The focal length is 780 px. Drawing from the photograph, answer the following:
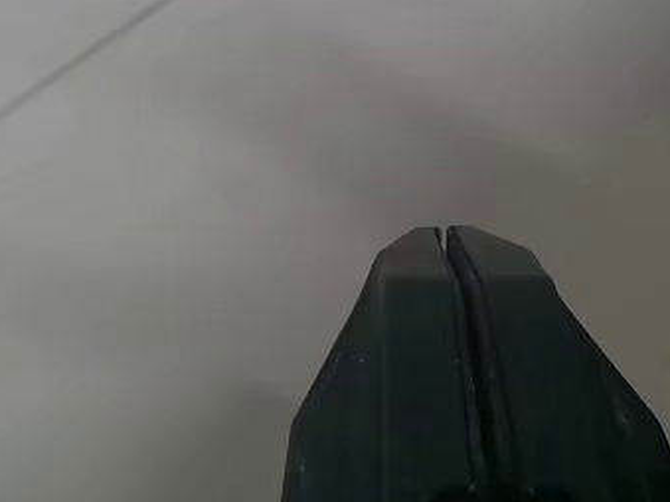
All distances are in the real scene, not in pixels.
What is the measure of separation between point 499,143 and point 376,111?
0.090ft

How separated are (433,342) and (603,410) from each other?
0.049 ft

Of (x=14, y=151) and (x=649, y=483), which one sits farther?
(x=14, y=151)

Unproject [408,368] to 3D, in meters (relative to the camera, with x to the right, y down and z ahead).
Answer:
(0.006, 0.010, 0.066)

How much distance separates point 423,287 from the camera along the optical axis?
7.4cm

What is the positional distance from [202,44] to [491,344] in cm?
13.4

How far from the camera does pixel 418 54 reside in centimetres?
17.9

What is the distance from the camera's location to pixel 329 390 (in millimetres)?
68

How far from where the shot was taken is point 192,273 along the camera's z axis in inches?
5.76

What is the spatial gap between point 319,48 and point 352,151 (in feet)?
0.105

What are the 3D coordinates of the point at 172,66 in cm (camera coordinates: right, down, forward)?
(-3.7, -4.2, 17.7)

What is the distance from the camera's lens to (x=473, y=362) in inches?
2.63

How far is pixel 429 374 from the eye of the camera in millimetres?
66

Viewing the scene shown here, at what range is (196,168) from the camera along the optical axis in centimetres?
16.1

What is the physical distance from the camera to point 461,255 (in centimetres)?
8.0

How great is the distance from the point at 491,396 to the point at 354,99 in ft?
0.383

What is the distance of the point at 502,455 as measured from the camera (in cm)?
6.0

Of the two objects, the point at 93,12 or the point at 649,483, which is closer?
the point at 649,483

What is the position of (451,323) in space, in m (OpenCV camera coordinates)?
(0.011, 0.006, 0.070)

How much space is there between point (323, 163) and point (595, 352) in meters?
0.101

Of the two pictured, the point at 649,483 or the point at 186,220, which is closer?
the point at 649,483
